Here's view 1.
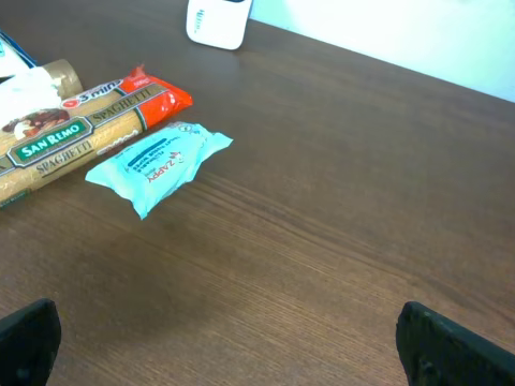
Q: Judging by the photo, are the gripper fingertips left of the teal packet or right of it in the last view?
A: right
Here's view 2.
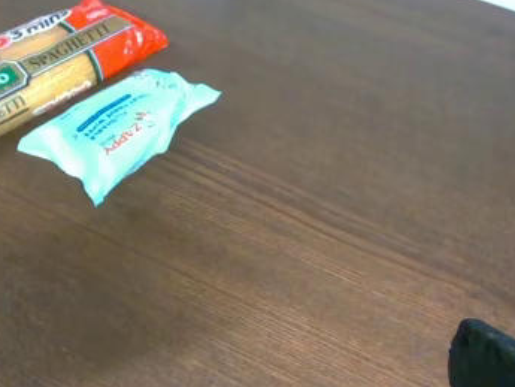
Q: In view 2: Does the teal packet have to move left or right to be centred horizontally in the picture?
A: right
